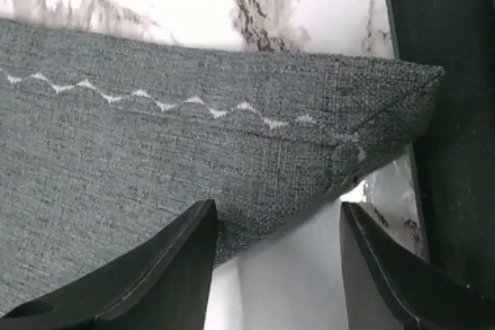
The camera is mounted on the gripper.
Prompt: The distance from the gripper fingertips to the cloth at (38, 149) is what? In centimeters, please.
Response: 10.3

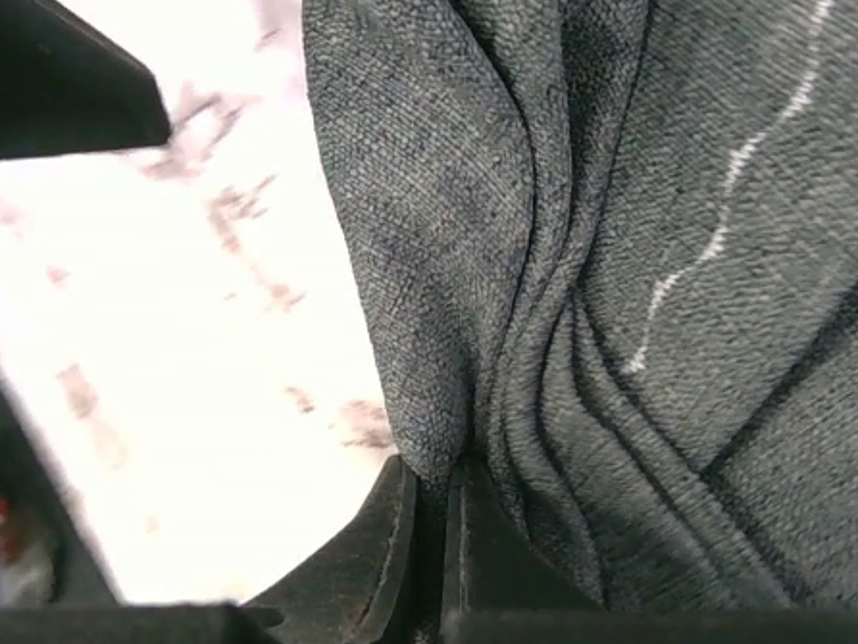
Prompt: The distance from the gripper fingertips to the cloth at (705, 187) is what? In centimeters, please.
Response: 7.3

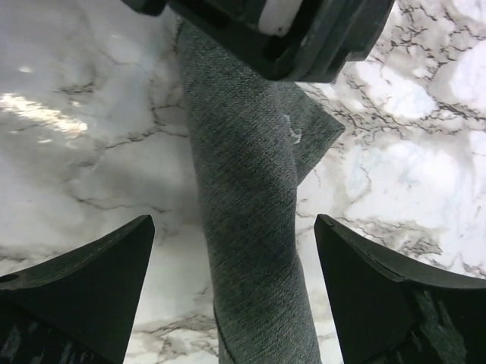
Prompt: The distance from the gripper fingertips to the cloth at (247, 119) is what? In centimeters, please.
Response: 5.1

